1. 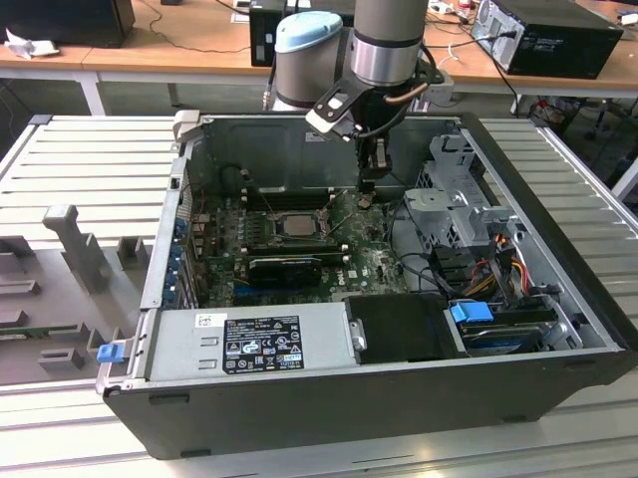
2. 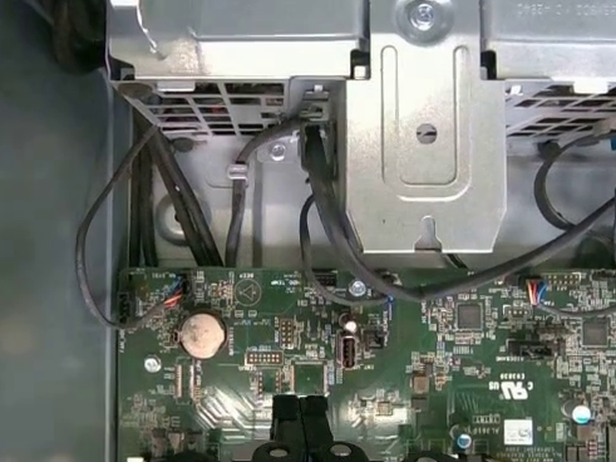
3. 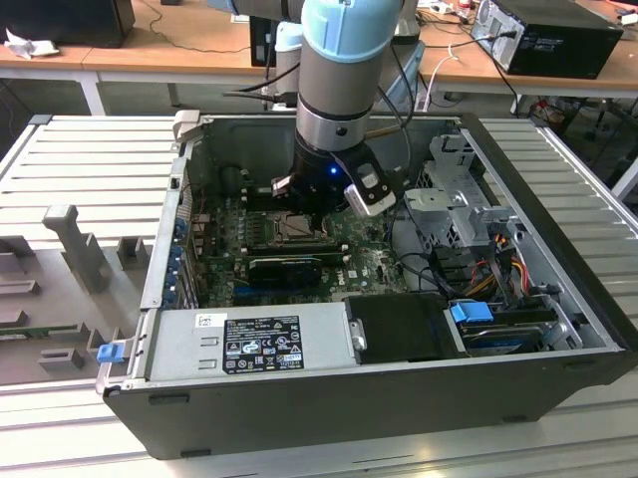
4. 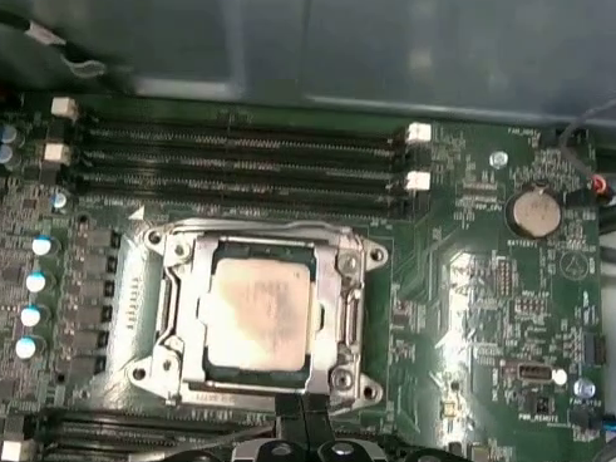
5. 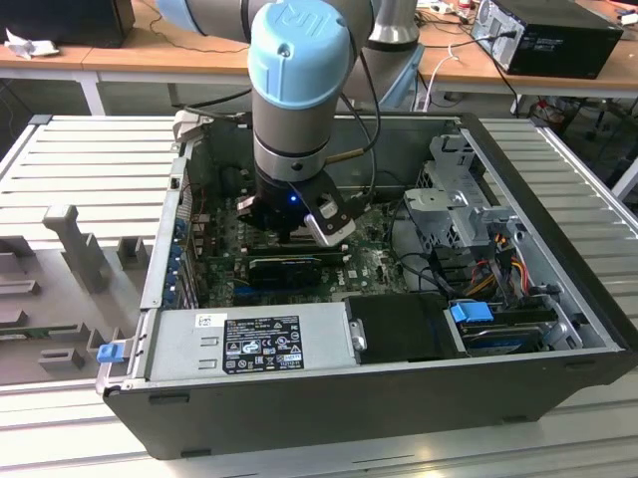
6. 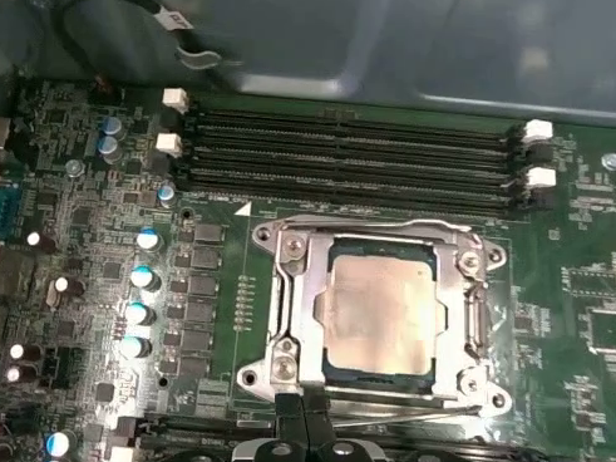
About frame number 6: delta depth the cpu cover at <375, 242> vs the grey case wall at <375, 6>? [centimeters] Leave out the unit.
3.6
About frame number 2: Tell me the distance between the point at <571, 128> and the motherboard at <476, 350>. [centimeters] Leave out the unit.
10.8
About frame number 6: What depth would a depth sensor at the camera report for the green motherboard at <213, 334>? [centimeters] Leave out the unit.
19.0
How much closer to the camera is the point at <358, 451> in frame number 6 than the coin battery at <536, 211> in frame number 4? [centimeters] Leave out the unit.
10.0
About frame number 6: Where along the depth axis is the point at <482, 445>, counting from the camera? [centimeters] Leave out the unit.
18.7
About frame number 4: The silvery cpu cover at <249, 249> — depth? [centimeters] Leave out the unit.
20.8
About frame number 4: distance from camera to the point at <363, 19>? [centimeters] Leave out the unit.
15.8
